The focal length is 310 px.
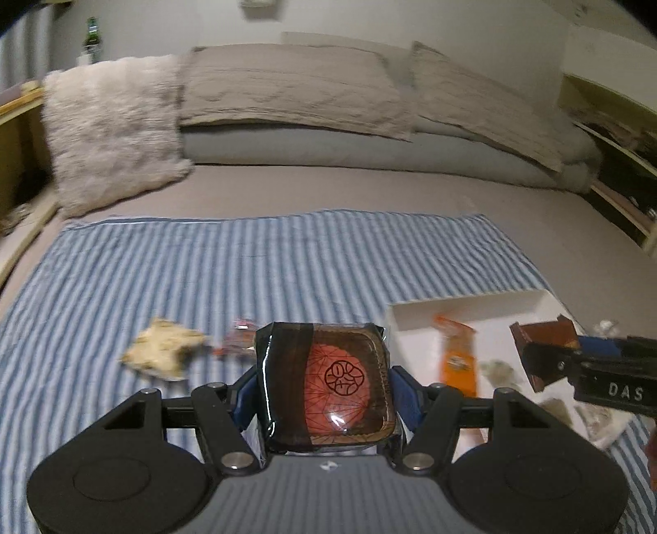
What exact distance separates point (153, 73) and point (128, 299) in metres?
0.575

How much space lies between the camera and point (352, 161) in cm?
84.6

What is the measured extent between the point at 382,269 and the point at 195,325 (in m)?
0.300

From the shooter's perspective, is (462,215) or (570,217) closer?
(462,215)

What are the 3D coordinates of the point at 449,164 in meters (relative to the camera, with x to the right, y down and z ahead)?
(0.413, -0.455, 0.907)

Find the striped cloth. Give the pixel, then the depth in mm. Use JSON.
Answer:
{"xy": [246, 267], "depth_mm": 462}

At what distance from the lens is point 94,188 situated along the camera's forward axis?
49.8 centimetres

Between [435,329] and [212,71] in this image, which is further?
[212,71]

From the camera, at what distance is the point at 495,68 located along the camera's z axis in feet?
3.159

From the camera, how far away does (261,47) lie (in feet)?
2.547

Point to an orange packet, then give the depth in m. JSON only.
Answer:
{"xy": [456, 353], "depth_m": 0.337}

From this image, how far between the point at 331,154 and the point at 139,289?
660 millimetres

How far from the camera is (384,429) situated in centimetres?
12.1

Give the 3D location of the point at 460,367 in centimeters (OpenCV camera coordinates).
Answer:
(15.1, 7.8, 31.8)

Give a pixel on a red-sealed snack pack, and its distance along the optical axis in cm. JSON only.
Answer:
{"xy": [329, 382], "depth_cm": 13.1}

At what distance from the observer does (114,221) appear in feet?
1.526

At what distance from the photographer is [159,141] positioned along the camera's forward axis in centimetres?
58.2

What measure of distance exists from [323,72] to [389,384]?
0.967 m

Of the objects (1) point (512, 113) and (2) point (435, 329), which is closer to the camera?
(2) point (435, 329)

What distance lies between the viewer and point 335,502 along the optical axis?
1.93 inches

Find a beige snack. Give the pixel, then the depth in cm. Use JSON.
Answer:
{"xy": [164, 349], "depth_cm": 30.7}
